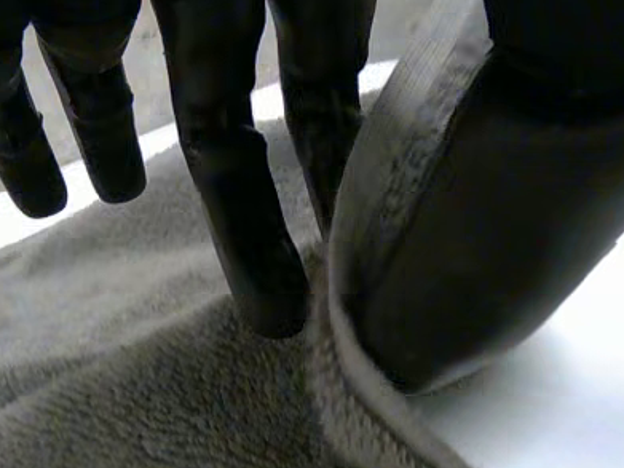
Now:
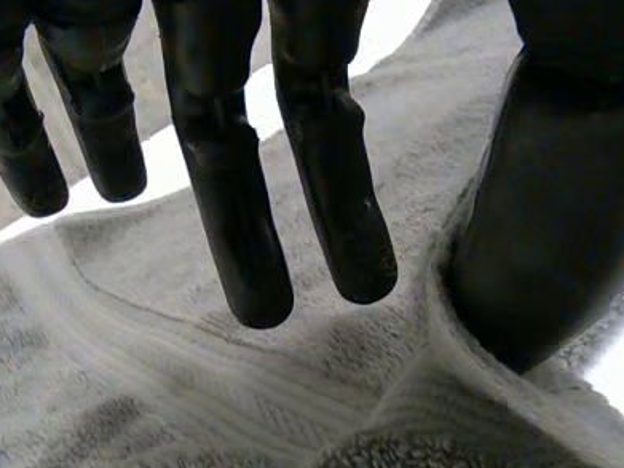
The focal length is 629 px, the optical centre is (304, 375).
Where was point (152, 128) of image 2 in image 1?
out of view
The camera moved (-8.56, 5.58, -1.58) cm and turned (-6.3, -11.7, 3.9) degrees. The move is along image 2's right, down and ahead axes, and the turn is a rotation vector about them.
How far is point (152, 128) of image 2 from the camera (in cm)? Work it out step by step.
Match in image 1: out of view, so can't triangulate
Depth by eye ≈ 71.2 cm
